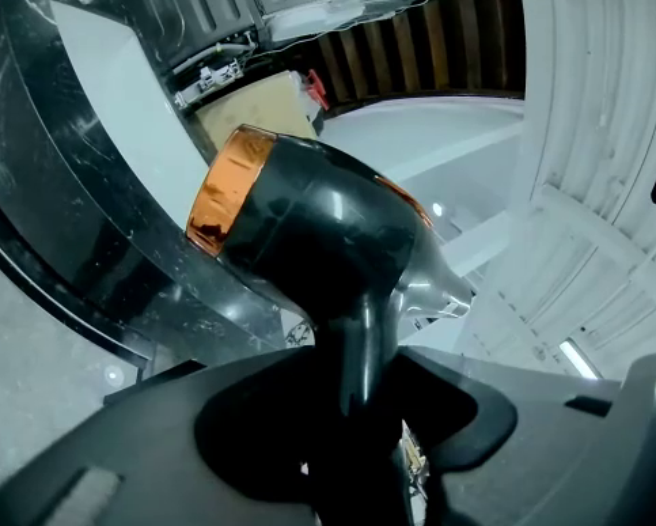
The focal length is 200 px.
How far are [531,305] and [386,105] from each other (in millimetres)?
3124

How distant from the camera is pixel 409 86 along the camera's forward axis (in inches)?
53.89

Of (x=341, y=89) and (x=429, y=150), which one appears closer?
(x=429, y=150)

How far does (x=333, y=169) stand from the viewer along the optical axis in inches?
3.05

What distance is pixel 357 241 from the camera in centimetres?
8.0

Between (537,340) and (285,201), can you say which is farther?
(537,340)

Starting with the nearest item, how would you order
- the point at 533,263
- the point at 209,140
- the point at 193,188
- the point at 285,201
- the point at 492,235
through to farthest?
the point at 285,201 < the point at 193,188 < the point at 209,140 < the point at 492,235 < the point at 533,263

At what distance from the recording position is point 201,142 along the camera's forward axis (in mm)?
467

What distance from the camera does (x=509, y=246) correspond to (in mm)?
1615

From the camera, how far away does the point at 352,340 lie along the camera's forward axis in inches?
3.34

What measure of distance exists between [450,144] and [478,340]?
4336mm

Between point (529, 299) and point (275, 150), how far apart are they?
3159 mm

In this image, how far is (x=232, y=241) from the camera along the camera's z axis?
79 mm

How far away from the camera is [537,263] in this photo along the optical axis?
5.140 feet

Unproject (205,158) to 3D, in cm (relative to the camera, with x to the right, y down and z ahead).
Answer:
(-32.7, -26.5, 46.8)

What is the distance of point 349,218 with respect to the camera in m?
0.078

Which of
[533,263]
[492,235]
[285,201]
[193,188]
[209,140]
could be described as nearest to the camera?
[285,201]

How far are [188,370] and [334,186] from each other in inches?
22.34

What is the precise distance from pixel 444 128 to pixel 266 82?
1254mm

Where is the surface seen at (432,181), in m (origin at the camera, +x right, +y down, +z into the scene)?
(2.616, -2.071, 4.512)

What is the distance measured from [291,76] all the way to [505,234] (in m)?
1.939

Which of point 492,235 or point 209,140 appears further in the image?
point 492,235

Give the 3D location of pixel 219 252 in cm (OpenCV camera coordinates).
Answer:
(-4.4, -0.4, 8.1)
